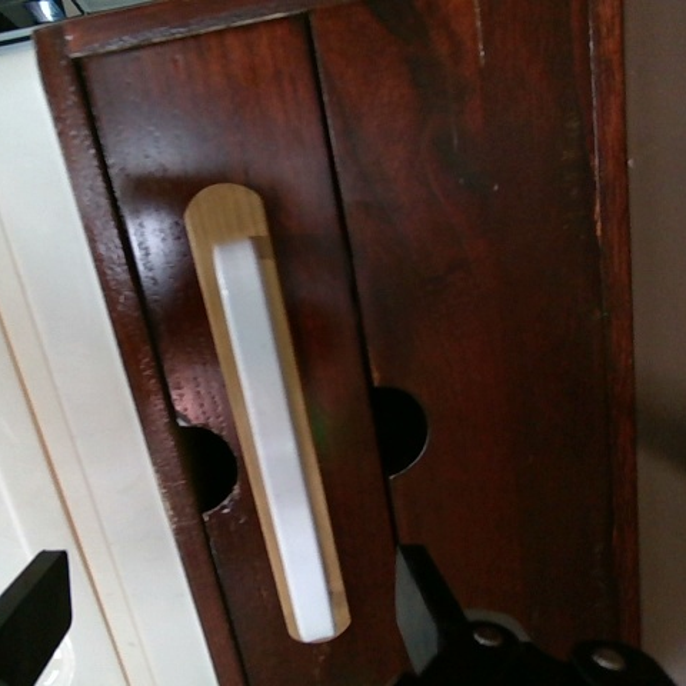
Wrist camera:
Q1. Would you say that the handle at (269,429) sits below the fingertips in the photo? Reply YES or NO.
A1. NO

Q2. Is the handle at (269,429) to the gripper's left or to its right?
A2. right

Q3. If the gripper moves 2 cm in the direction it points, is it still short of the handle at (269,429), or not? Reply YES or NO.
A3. YES

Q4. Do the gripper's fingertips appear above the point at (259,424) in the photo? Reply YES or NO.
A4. NO

